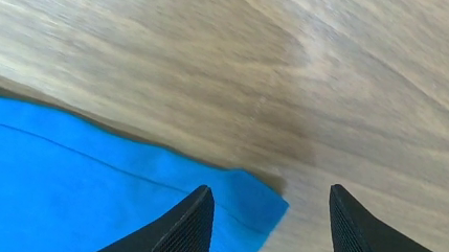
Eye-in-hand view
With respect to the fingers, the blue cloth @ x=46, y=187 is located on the left.
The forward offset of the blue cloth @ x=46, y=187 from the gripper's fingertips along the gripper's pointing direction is 1.0 cm.
